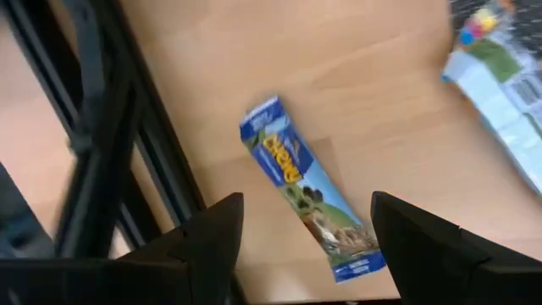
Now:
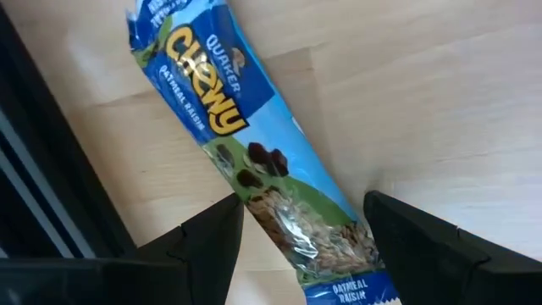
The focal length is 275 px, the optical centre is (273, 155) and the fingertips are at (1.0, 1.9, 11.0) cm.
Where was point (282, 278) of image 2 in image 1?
[316, 262]
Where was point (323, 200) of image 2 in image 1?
[342, 214]
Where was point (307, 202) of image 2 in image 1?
[334, 215]
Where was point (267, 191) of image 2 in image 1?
[312, 209]
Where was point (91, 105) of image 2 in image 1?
[209, 166]
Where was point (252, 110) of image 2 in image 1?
[305, 170]
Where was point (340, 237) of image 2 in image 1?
[352, 233]
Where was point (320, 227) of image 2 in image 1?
[340, 228]
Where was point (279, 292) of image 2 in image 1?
[314, 272]
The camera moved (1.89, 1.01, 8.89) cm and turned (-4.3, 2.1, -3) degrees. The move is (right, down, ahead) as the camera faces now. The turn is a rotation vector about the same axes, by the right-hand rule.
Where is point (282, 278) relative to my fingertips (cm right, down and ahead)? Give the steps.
Match in image 1: (316, 262)
Lens distortion: small
Corrected for the turn = (316, 262) rotated by (4.3, -2.1, 3) degrees = (300, 240)
Shift in y = 240 - 278 = -38 px
Pixels from centre = 240 - 155 = 85 px
Depth = (focal length · move down - pixels from centre · move ahead) / shift = (275 · 1.01 - 85 · 8.89) / (-38) = (277.75 - 755.65) / (-38) = -477.9 / (-38) = 12.6 cm
Right of the camera = (x - centre x) · depth / focal length = (282 - 273) · 12.6 / 275 = 0.4 cm
Down from the camera = (y - centre y) · depth / focal length = (278 - 155) · 12.6 / 275 = 5.6 cm
Offset = (right, down, depth) - fingertips = (0.4, 5.6, 12.6) - (1.0, 1.9, 11.0) = (-0.6, 3.7, 1.6) cm
Between the fingers? no
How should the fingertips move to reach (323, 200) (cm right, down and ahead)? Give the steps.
Match in image 1: (342, 214)
Lens distortion: small
Corrected for the turn = (342, 214) rotated by (4.3, -2.1, 3) degrees = (328, 196)
Shift in x = 328 - 323 = 5 px, too small to triangulate
Estimated depth ≈ 9.8 cm
Right of the camera = (x - centre x) · depth / focal length = (323 - 273) · 9.8 / 275 = 1.8 cm
Down from the camera = (y - centre y) · depth / focal length = (200 - 155) · 9.8 / 275 = 1.6 cm
Offset = (right, down, depth) - fingertips = (1.8, 1.6, 9.8) - (1.0, 1.9, 11.0) = (0.8, -0.3, -1.2) cm
Between the fingers? yes
